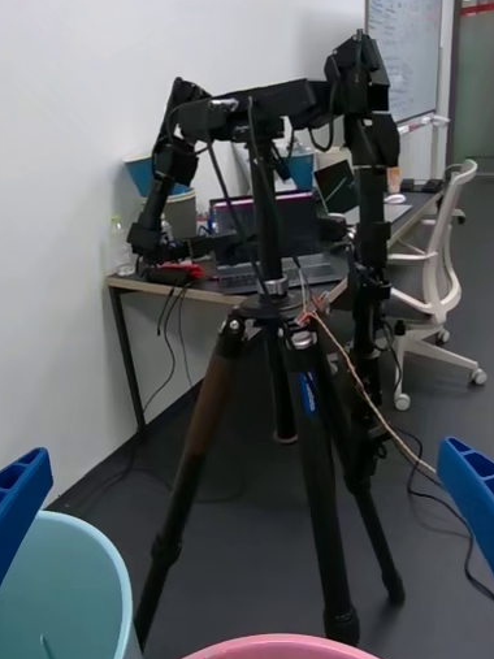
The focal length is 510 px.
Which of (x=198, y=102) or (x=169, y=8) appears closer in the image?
(x=198, y=102)

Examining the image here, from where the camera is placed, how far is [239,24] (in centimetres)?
217.5

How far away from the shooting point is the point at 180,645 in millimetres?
1272

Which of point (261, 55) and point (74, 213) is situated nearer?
point (74, 213)

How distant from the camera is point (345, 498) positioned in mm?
1697

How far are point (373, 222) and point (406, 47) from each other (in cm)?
328.4

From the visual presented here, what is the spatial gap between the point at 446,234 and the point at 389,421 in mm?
805

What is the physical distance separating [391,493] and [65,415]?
1.114 m

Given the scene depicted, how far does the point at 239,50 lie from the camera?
2207mm

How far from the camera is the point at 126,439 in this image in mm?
1995

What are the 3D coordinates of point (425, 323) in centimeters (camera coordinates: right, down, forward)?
(71.0, -2.7, 203.6)

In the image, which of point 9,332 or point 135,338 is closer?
point 9,332

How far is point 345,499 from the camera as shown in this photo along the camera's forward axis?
1691mm

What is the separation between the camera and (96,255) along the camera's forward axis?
5.607 feet

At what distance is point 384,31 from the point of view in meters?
2.879

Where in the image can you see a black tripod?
[278,413]

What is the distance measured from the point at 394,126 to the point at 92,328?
138.4 centimetres

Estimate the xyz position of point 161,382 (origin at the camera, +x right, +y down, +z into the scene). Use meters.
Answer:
(-0.351, 0.218, 2.117)
